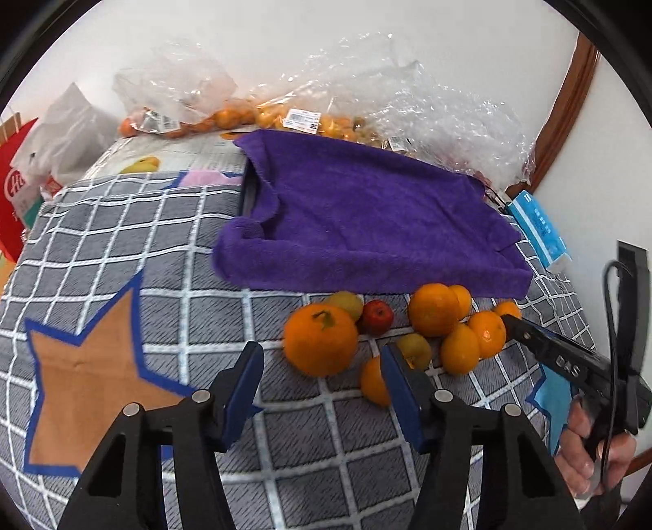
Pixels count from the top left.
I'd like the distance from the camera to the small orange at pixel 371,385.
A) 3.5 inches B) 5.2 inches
B
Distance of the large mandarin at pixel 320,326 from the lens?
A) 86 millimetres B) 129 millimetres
B
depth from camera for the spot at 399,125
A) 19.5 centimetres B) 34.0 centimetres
B
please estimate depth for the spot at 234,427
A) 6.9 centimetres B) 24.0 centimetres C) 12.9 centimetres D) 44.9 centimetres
A
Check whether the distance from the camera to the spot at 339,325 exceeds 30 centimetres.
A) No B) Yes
A
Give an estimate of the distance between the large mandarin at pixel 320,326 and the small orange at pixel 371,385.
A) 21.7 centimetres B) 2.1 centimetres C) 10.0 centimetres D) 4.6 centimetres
D
